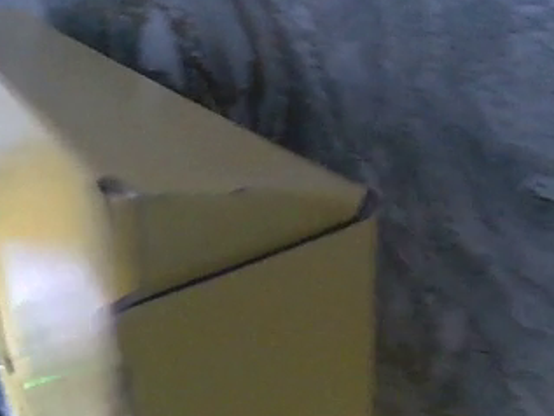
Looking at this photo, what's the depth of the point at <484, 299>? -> Its depth is about 4.5 inches.
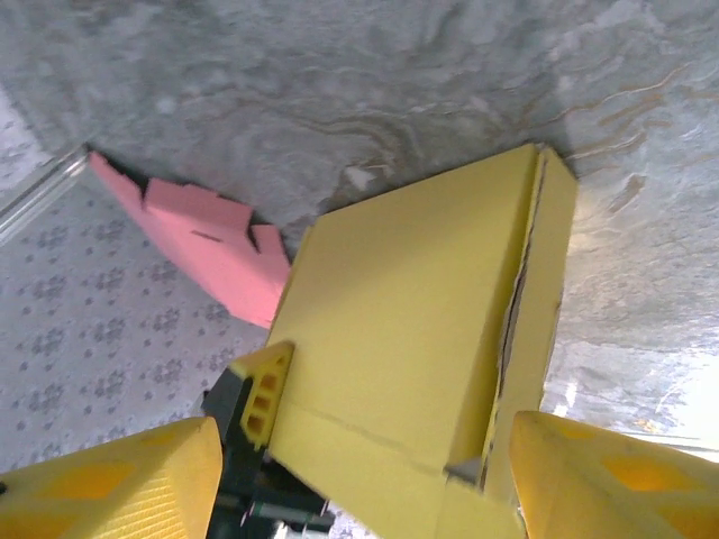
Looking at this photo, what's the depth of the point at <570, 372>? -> Its depth is about 12.8 inches.
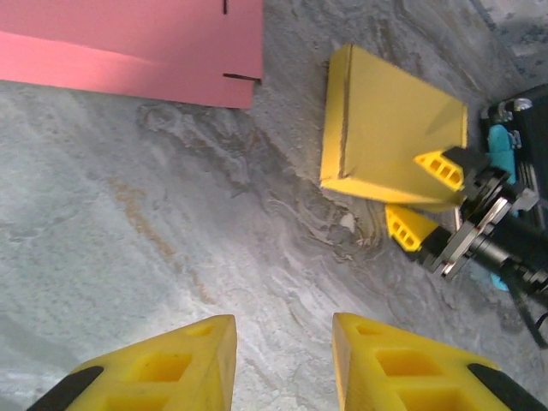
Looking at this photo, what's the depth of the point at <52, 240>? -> Its depth is about 8.6 inches.
